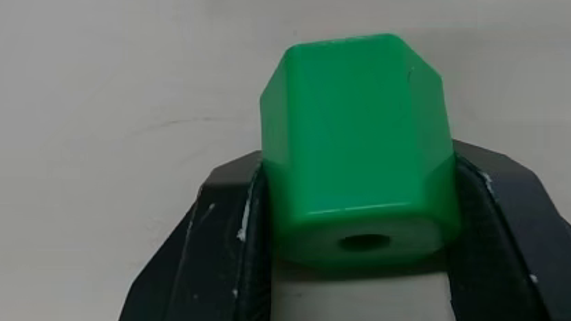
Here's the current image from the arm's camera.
<question>how wide would u say the block at 359,157 is</question>
<answer>Close to 2.9 cm.</answer>
<question>The block at 359,157 — depth?</question>
<answer>Estimated at 7.6 cm.</answer>
